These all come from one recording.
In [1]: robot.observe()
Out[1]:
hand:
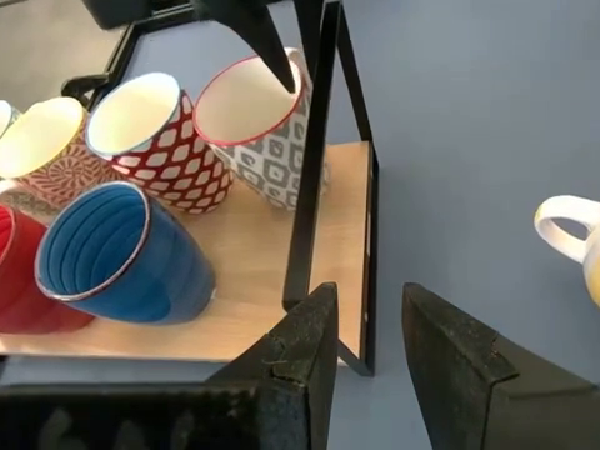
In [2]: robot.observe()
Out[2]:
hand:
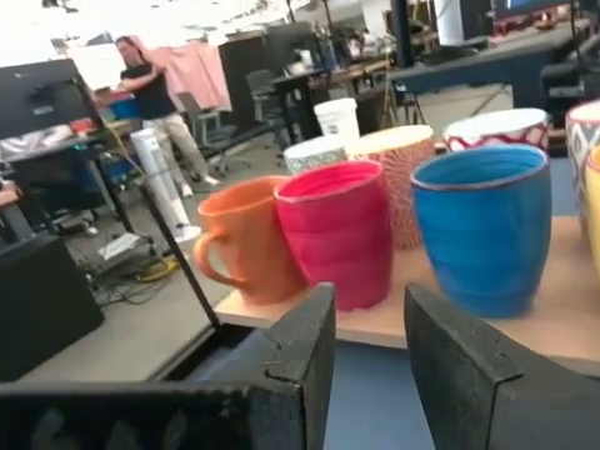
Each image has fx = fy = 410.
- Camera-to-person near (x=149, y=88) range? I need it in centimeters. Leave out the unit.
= 394.7
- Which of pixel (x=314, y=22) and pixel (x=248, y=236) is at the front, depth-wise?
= pixel (x=248, y=236)
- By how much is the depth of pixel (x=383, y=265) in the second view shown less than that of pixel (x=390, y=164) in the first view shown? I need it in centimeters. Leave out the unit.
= 9.6
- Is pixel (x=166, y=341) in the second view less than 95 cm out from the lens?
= no
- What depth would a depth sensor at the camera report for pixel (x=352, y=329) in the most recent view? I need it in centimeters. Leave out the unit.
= 30.4
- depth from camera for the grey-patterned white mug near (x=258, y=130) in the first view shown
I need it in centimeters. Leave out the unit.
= 27.8
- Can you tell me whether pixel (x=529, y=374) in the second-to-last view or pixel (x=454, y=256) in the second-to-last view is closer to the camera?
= pixel (x=529, y=374) in the second-to-last view
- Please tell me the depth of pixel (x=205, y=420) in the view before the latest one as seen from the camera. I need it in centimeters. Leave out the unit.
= 3.6
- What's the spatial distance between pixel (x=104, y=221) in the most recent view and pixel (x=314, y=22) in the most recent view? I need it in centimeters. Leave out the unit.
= 294.3
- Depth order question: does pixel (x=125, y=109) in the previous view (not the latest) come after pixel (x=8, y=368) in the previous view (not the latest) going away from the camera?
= no
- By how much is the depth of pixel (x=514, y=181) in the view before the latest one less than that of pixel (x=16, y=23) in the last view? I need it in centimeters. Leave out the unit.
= 439.2
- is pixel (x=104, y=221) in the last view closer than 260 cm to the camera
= no
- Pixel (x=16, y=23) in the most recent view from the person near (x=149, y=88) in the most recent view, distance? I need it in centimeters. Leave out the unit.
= 210.8
